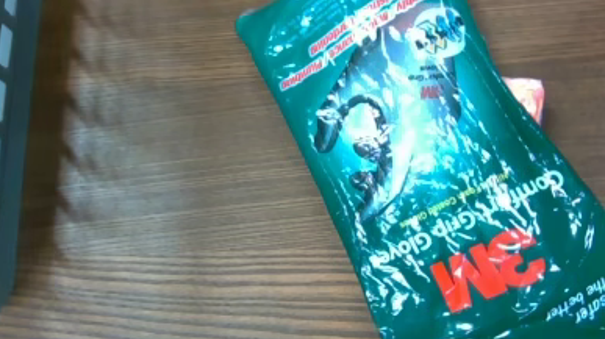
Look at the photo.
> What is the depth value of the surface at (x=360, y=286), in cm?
32.2 centimeters
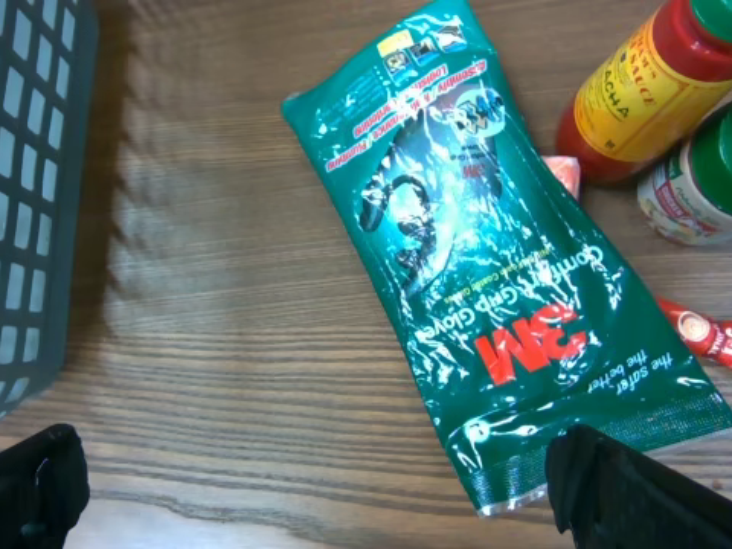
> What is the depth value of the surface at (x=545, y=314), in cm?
28.1 centimeters
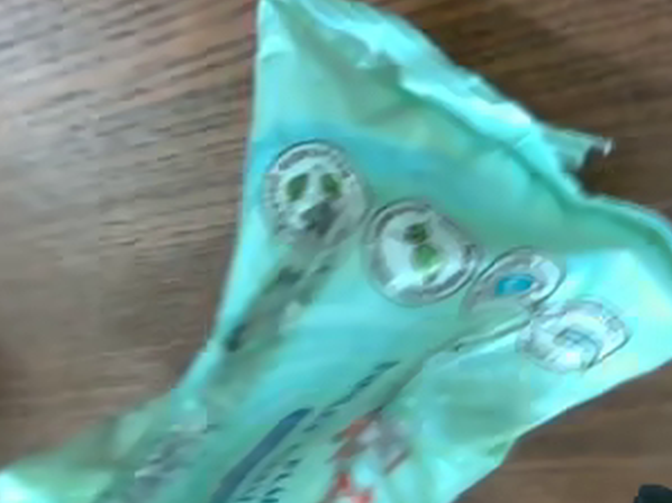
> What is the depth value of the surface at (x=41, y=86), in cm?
14.6 centimeters
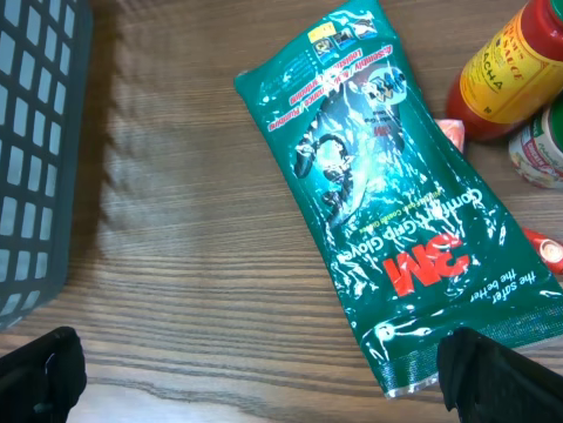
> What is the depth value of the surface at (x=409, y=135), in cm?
28.6 centimeters
